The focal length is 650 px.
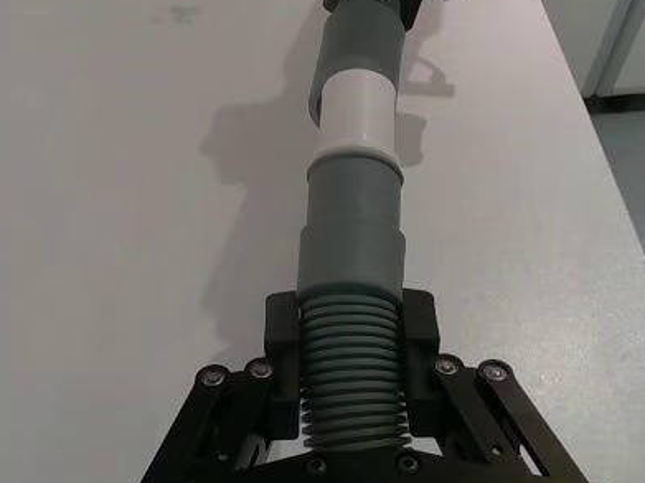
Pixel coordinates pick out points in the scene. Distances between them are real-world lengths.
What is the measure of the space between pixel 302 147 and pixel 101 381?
0.136 metres

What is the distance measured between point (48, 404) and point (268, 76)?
187 mm

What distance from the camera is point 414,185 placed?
0.939ft

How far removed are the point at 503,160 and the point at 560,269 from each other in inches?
2.33

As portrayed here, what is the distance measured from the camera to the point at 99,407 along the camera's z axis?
0.234 m

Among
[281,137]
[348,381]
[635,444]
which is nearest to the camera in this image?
[348,381]

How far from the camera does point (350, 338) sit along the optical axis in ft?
0.514

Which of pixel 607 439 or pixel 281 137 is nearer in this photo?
pixel 607 439

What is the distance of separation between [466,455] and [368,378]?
0.028 metres

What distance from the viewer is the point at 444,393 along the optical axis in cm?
14.5

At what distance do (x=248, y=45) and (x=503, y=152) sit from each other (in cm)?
14.7

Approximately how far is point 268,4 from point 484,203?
0.176m

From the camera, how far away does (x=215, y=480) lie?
11.2 cm

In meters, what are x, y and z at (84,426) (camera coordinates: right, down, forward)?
(-0.084, 0.065, 0.229)

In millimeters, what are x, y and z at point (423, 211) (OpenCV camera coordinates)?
(43, -13, 278)

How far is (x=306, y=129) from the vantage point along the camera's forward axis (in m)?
0.310

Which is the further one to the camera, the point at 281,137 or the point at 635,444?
the point at 281,137

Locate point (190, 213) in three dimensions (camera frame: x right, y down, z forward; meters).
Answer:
(-0.057, -0.012, 0.283)

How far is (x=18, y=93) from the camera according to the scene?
12.81 inches

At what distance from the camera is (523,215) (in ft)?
0.908

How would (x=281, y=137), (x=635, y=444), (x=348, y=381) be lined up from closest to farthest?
1. (x=348, y=381)
2. (x=635, y=444)
3. (x=281, y=137)

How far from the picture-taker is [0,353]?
0.245 m

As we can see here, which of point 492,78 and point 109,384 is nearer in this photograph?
point 109,384
